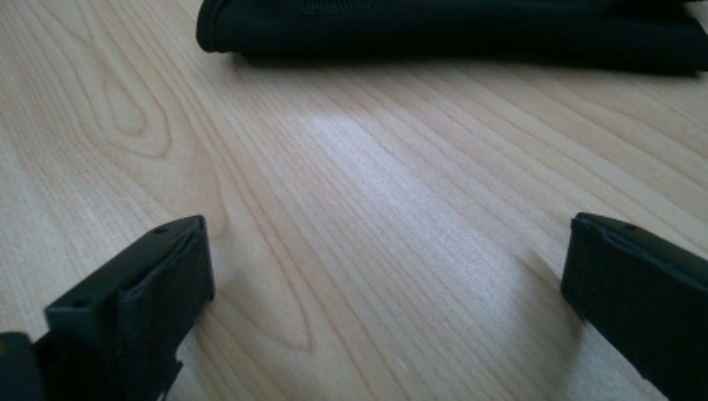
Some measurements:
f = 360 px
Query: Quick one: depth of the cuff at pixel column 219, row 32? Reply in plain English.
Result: The distance between the lens and the cuff at pixel column 219, row 32 is 4.7 inches.
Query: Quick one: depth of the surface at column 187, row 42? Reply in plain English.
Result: The distance between the lens and the surface at column 187, row 42 is 5.4 inches.
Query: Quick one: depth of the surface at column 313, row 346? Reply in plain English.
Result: The distance between the lens and the surface at column 313, row 346 is 3.5 inches.
